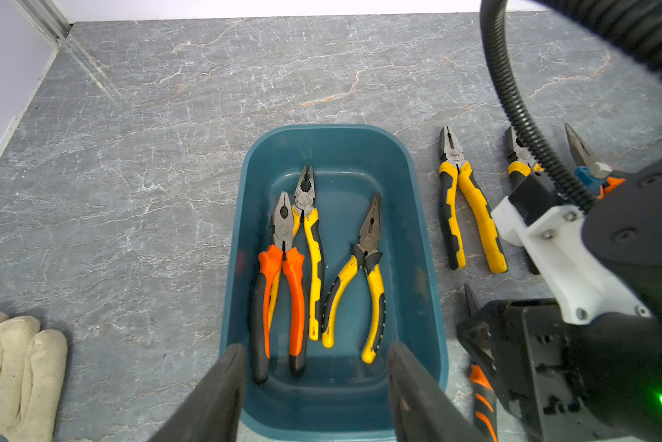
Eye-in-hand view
side shift to align with the dark teal storage box at <333, 404>:
Right 1.9 cm.
finger alignment to the cream work glove at <23, 391>:
Left 26.1 cm, then down 14.6 cm.
Aim at the dark teal storage box at <333, 404> image vertical direction:
Down.
tool tip to the dark teal storage box at <333, 404> along axis:
5.8 cm.
